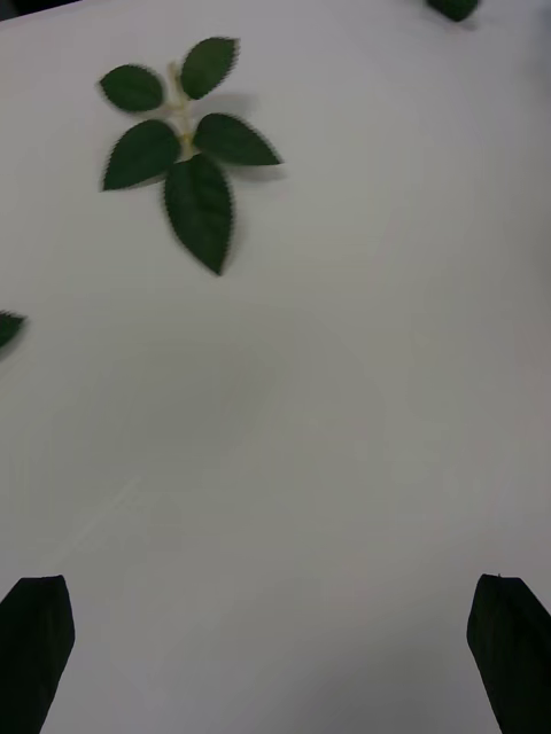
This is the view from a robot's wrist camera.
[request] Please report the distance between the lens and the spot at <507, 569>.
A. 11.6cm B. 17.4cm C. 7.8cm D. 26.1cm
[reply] D
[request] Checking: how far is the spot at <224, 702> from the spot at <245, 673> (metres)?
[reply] 0.015m
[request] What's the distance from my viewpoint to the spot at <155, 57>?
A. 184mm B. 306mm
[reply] B
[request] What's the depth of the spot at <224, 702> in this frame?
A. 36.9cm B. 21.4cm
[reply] B
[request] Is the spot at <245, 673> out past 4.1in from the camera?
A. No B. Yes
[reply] B
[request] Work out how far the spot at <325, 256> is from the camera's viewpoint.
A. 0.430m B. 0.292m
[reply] B
